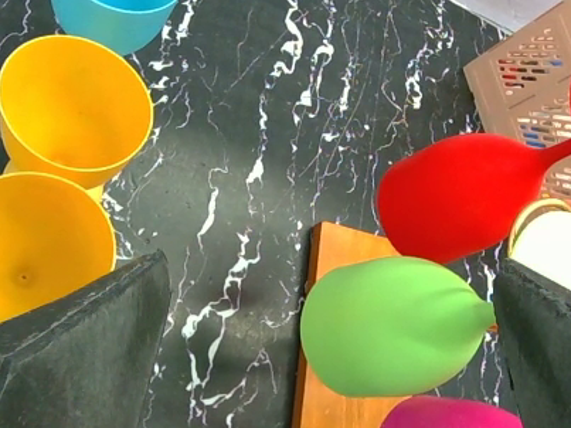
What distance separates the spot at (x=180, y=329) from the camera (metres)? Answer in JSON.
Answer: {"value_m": 0.482}
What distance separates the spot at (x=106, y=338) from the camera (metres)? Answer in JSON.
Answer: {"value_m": 0.113}
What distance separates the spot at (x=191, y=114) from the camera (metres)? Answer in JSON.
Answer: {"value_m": 0.537}
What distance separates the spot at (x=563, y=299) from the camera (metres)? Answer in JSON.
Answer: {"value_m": 0.103}
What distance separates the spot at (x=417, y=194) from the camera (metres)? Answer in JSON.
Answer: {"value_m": 0.346}
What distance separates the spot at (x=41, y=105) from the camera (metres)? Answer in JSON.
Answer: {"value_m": 0.377}
